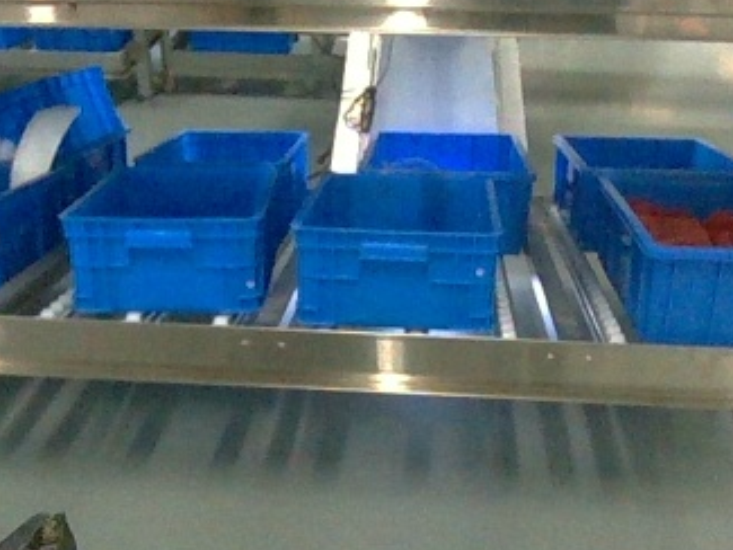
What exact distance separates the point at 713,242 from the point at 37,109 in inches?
53.35

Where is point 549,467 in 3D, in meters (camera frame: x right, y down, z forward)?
(0.337, 0.359, 1.656)

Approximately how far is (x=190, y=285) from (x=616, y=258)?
73.0cm

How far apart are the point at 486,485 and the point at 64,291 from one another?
0.826 metres

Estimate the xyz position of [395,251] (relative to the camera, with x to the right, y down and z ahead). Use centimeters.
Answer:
(4.3, -3.4, 137.8)

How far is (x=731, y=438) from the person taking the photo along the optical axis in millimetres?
1737

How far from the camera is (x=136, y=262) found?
145.6 cm

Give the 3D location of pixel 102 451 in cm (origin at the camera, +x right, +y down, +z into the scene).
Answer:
(-50.4, 33.9, 169.8)

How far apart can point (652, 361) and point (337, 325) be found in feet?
1.586

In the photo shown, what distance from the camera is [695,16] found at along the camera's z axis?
1.129 m

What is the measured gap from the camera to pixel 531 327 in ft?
4.960

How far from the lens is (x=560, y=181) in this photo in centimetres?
208.8

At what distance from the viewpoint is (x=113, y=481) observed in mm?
1621

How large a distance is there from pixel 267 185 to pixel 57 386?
65.1 centimetres

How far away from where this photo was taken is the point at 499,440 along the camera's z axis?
172.9 cm

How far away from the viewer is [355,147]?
2465 millimetres

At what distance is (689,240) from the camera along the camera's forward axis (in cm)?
158.8
